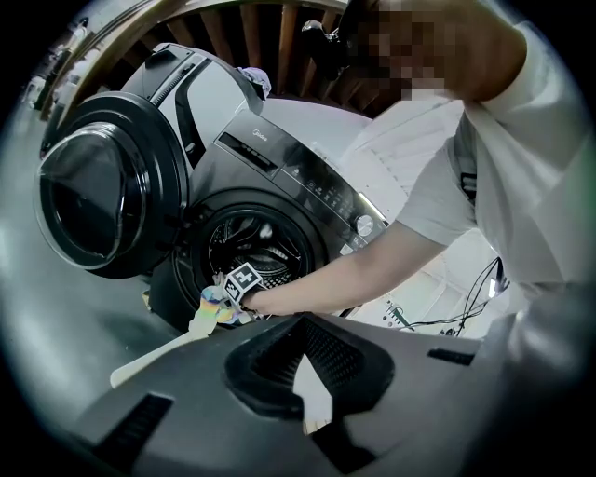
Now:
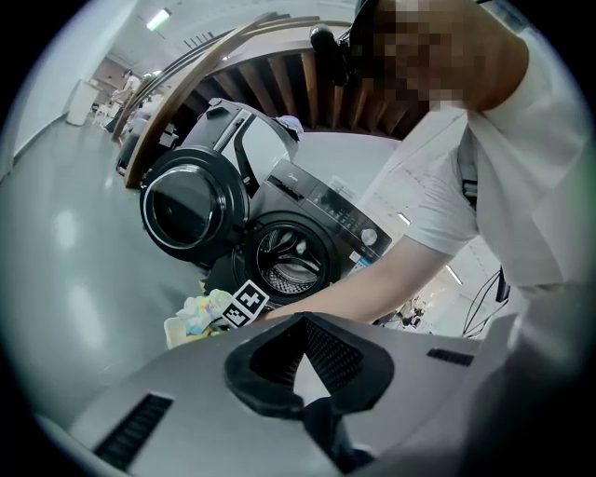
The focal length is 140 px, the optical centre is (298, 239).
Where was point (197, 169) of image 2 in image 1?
[110, 129]
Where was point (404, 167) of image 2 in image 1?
[371, 146]
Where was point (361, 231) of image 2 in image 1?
[356, 218]
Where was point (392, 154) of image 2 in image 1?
[361, 132]
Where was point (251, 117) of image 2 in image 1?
[205, 63]
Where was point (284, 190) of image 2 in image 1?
[245, 156]
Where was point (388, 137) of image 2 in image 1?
[360, 113]
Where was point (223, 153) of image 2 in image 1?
[160, 108]
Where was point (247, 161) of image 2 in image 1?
[191, 120]
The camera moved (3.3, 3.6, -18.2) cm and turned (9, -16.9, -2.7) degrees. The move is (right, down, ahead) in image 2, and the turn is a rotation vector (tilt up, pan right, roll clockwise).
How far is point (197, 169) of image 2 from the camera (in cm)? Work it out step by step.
In image 1: (110, 129)
Lens distortion: too large to triangulate
Estimated depth ≈ 40.2 cm
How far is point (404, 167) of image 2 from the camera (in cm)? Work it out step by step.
In image 1: (371, 146)
Lens distortion: too large to triangulate
Estimated depth ≈ 207.3 cm
